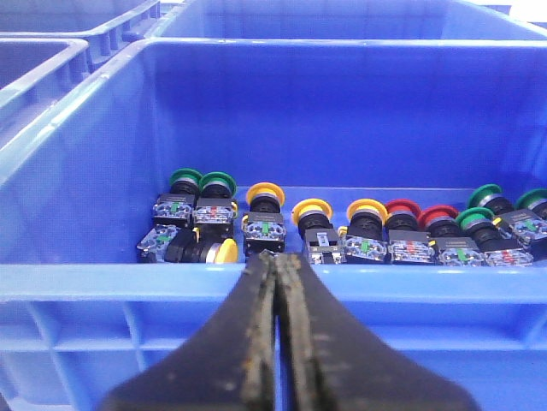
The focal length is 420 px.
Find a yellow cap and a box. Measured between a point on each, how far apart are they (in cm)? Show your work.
Yellow cap: at (308, 205), depth ≈ 38.6 cm
Box: at (338, 122), depth ≈ 42.7 cm
Difference across the image ≈ 8.9 cm
Depth difference = 42.7 − 38.6 = 4.1 cm
Distance = √(difference across the image² + depth difference²) = √(8.9² + 4.1²) = 9.8 cm
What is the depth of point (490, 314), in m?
0.14
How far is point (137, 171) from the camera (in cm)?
35.1
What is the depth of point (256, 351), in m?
0.07
